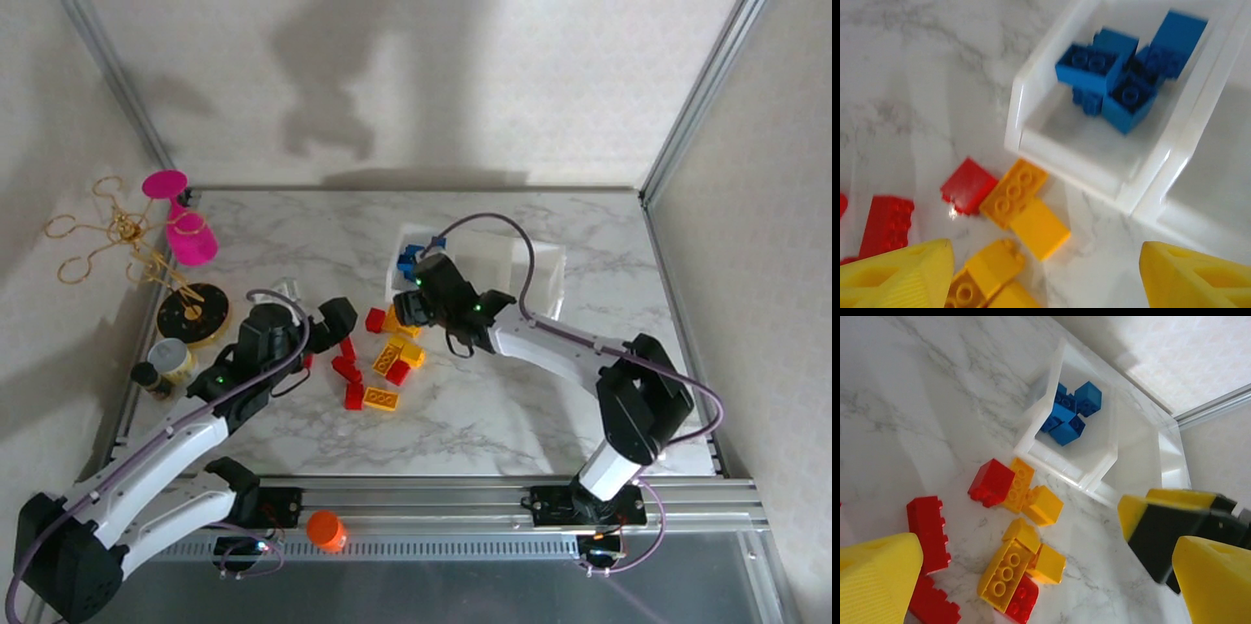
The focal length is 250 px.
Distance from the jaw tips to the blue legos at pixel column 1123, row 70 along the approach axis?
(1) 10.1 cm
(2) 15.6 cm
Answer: 2
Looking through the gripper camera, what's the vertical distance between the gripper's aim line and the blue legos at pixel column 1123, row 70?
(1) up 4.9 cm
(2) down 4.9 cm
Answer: 1
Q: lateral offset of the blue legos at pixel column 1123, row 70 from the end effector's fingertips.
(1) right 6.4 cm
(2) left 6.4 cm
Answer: 1
